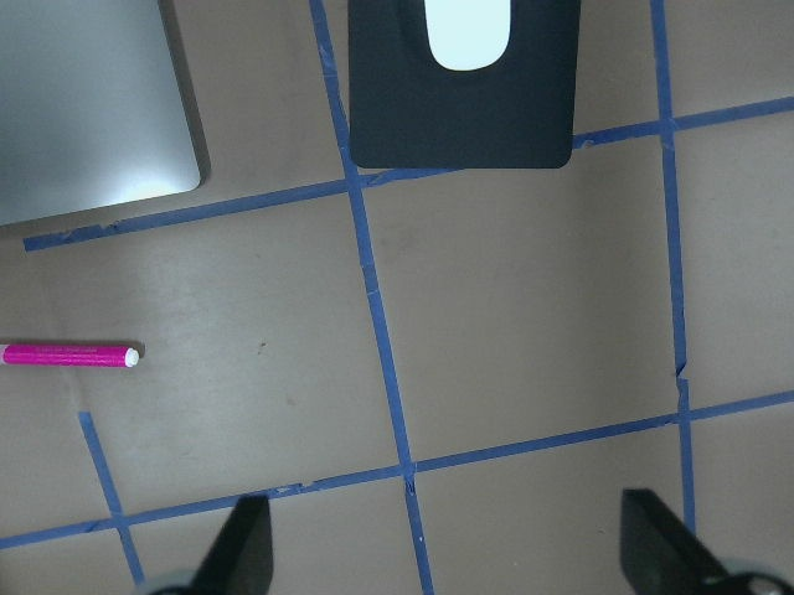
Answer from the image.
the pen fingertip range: 15.3 inches.
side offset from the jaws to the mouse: Right 1.4 inches.
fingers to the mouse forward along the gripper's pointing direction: 9.9 inches.
